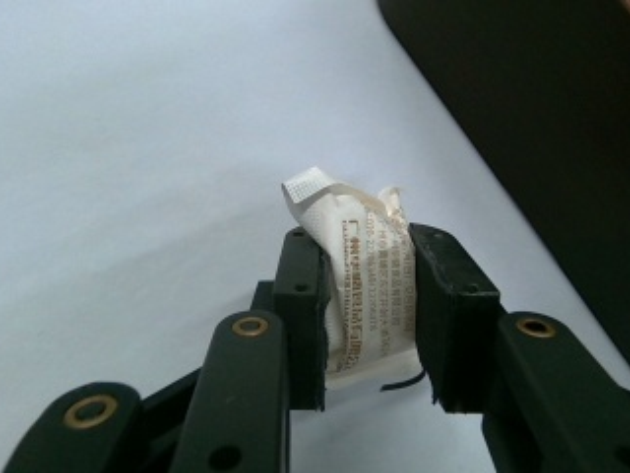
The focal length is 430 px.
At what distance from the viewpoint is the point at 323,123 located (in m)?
0.14

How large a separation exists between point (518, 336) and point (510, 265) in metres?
0.08

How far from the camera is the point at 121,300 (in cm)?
11.3

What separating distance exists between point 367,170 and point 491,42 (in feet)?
0.17

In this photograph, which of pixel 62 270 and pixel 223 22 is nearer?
pixel 62 270

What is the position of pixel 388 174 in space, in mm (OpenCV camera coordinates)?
(24, -20, 138)

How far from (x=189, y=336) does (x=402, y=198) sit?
76 mm

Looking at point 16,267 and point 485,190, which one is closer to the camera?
point 16,267

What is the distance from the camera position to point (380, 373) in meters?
0.10

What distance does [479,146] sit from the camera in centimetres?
14.3

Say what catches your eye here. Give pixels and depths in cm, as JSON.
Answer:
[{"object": "crumpled white sachet", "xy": [365, 272], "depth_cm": 9.0}]

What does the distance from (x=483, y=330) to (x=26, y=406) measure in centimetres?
10.5

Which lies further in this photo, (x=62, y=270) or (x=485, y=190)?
(x=485, y=190)

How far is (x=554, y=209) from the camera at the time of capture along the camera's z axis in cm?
12.8

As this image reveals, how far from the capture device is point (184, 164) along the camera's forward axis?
128mm

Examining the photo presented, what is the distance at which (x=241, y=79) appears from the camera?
0.457 feet

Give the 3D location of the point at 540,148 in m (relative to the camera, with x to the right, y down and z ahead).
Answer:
(0.066, -0.026, 0.122)

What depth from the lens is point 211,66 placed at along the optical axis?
13.9 centimetres
